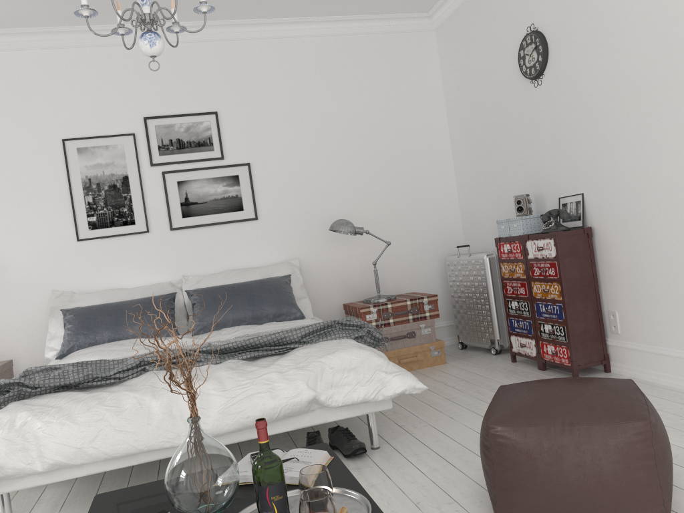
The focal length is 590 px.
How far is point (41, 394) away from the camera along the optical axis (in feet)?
9.40

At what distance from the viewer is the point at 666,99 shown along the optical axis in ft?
10.1

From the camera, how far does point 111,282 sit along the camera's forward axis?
15.5ft

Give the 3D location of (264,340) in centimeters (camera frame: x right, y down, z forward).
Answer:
(-41, 45, 315)

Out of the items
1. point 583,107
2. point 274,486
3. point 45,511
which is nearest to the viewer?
point 274,486

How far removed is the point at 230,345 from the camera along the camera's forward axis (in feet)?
10.3

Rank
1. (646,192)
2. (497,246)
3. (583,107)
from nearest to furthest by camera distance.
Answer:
(646,192), (583,107), (497,246)

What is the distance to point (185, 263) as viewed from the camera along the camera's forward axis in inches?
192

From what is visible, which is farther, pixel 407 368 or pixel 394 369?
pixel 407 368

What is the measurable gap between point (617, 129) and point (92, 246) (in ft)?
12.6

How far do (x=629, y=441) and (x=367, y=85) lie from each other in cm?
412

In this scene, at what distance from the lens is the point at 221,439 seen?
270cm

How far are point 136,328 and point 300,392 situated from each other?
190 cm

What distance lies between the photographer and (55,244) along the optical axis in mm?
4630

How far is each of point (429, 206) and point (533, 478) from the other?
12.2 feet

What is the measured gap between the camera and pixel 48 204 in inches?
182

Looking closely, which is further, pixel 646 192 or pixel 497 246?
pixel 497 246

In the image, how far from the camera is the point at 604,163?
359cm

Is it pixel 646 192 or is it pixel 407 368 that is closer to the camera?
pixel 646 192

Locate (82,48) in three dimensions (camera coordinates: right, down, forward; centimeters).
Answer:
(-206, -165, 471)

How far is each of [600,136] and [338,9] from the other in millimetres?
2546

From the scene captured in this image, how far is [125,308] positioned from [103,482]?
57.6 inches

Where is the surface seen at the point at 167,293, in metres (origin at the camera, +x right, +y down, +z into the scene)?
(-1.36, 0.29, 4.61)
